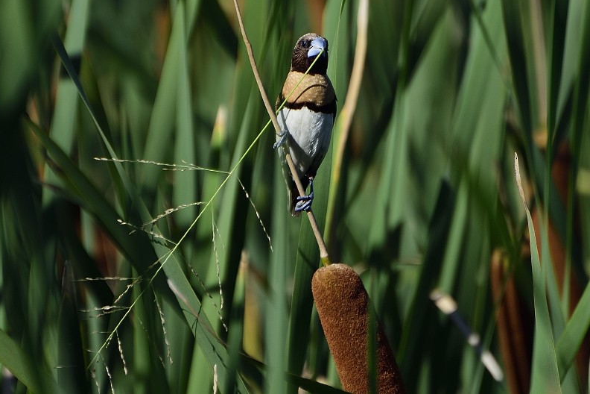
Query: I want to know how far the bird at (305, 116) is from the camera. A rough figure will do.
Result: 66cm.
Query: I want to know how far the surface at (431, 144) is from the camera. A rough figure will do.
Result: 85cm.
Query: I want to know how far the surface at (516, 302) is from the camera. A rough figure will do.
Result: 70cm.
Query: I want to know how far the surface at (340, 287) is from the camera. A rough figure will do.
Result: 50cm.
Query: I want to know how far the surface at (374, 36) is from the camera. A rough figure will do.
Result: 69cm.
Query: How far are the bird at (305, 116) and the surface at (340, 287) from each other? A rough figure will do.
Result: 17cm.
